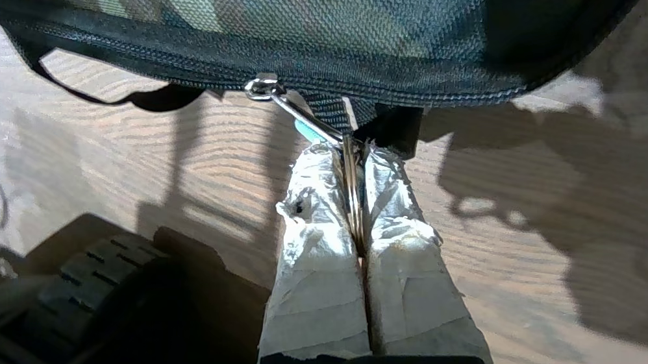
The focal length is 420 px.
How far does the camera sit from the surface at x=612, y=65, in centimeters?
21.8 cm.
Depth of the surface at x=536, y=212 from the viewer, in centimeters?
26.2 cm.
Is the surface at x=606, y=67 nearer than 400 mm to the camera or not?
Yep.
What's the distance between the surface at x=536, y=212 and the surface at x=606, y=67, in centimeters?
9.0 cm.
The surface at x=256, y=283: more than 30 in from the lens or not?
Nope.
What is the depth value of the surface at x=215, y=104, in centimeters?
32.6 cm.
